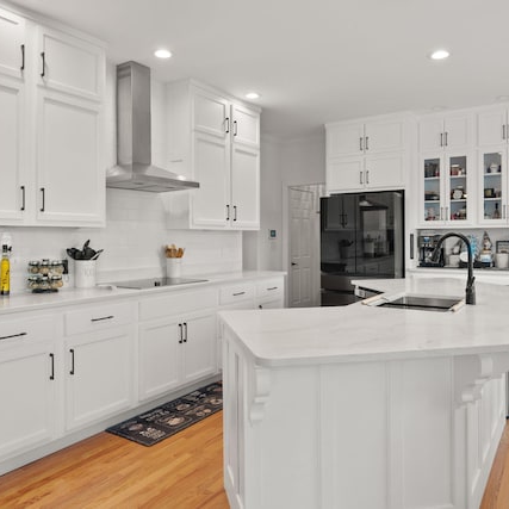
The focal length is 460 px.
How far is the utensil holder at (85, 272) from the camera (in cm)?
311.9
